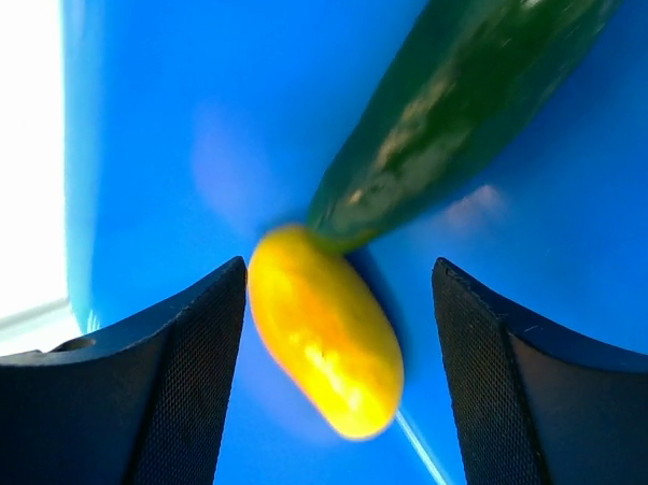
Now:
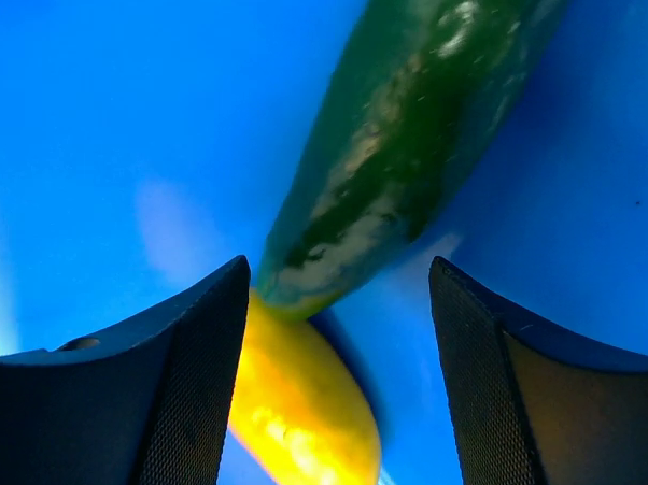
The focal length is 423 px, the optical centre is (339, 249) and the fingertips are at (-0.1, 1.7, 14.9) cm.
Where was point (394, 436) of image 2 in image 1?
[415, 367]
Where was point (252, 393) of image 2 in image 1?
[294, 314]
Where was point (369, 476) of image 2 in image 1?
[392, 399]
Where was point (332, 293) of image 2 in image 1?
[371, 233]
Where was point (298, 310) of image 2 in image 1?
[340, 245]
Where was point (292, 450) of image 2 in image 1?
[328, 370]
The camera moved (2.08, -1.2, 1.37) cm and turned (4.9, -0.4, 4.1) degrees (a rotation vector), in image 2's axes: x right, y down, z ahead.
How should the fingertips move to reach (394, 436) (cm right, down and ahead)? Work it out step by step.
In image 1: (415, 367)
Lens distortion: small
Corrected for the turn = (415, 367) rotated by (-4.9, 0.4, -4.1) degrees = (430, 401)
Shift in x = 430 - 394 = 36 px
Pixels from centre = 430 - 339 = 91 px
Depth = (focal length · move right - pixels from centre · move ahead) / shift = (423 · 2.08 - 91 · 1.37) / 36 = (879.84 - 124.67) / 36 = 755.17 / 36 = 21.0 cm
Right of the camera = (x - centre x) · depth / focal length = (394 - 339) · 21.0 / 423 = 2.7 cm
Down from the camera = (y - centre y) · depth / focal length = (436 - 249) · 21.0 / 423 = 9.3 cm
From the fingertips = (right, down, depth) - fingertips = (2.7, 9.3, 21.0) - (-0.1, 1.7, 14.9) = (2.8, 7.6, 6.1) cm
Between the fingers? no
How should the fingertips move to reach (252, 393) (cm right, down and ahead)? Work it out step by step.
In image 1: (294, 314)
Lens distortion: small
Corrected for the turn = (294, 314) rotated by (-4.9, 0.4, -4.1) degrees = (302, 355)
Shift in x = 302 - 252 = 50 px
Pixels from centre = 302 - 339 = -37 px
Depth = (focal length · move right - pixels from centre · move ahead) / shift = (423 · 2.08 - (-37) · 1.37) / 50 = (879.84 - (-50.69)) / 50 = 930.53 / 50 = 18.6 cm
Right of the camera = (x - centre x) · depth / focal length = (252 - 339) · 18.6 / 423 = -3.8 cm
Down from the camera = (y - centre y) · depth / focal length = (393 - 249) · 18.6 / 423 = 6.3 cm
From the fingertips = (right, down, depth) - fingertips = (-3.8, 6.3, 18.6) - (-0.1, 1.7, 14.9) = (-3.7, 4.6, 3.7) cm
Between the fingers? no
